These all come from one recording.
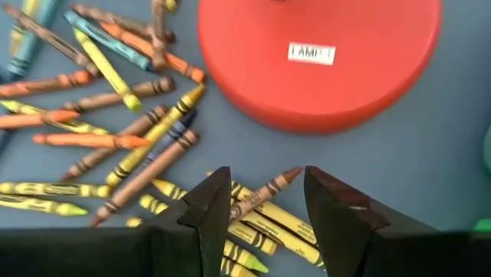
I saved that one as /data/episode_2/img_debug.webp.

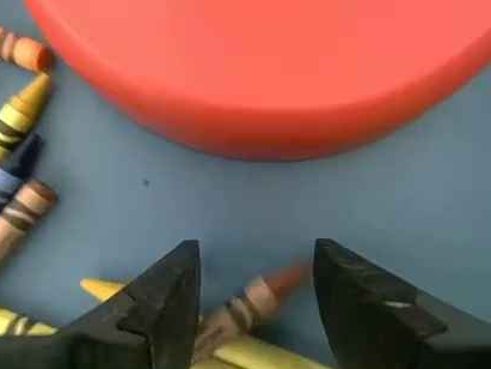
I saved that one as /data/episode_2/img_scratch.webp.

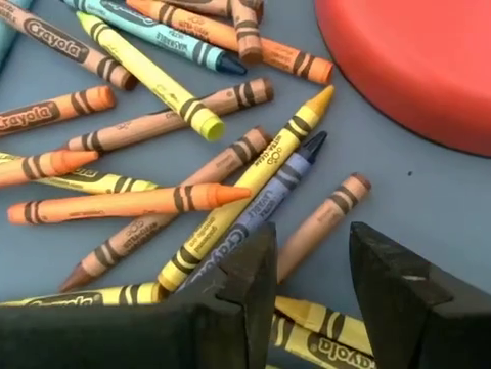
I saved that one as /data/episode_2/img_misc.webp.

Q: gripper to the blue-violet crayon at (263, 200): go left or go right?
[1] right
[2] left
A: 2
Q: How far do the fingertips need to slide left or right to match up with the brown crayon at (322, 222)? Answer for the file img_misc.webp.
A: right 0.2 cm
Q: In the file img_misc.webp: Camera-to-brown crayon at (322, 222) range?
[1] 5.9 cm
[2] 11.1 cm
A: 2
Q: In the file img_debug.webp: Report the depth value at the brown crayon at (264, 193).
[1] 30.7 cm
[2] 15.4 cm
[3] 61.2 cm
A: 2
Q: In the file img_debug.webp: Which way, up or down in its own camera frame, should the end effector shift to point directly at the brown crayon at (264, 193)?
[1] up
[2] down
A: 2
